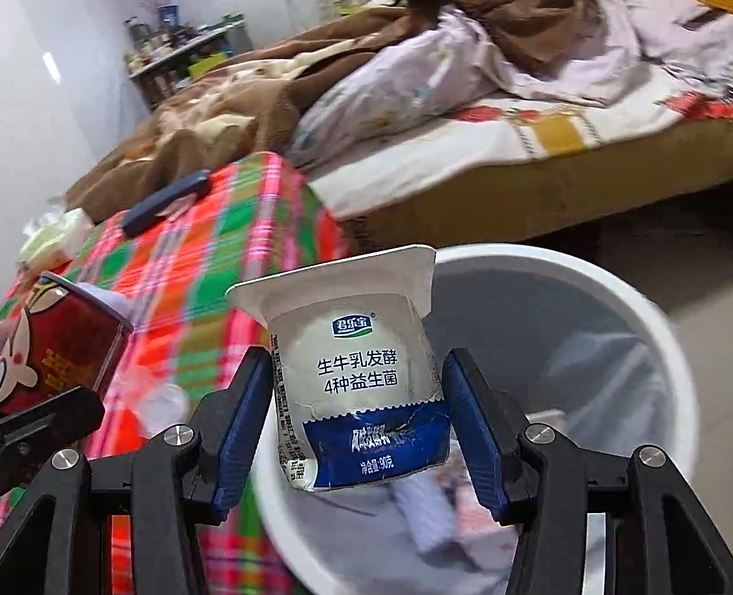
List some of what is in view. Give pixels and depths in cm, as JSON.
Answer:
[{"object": "round white trash bin", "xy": [656, 322], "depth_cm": 18.0}, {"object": "white plastic yogurt cup", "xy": [357, 374], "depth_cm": 10.0}]

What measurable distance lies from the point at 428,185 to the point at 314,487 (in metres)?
0.553

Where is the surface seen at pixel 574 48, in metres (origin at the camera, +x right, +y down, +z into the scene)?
(0.472, -0.536, 0.672)

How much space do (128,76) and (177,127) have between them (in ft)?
5.552

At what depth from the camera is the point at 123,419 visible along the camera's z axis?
255mm

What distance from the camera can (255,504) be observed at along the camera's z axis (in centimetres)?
19.2

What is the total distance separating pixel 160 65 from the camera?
1.960 m

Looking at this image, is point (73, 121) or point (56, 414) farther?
point (73, 121)

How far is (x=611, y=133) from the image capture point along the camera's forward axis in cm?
54.1

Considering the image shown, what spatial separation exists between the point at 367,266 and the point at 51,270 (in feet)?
2.111

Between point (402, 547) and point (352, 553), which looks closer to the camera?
point (352, 553)

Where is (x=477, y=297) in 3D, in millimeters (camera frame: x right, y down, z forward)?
(78, 1, 275)

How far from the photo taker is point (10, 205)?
1.064 meters

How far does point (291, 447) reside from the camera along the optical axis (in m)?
0.101

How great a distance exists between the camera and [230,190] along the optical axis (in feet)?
1.536

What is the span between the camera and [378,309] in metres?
0.109

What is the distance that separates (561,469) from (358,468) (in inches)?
1.96
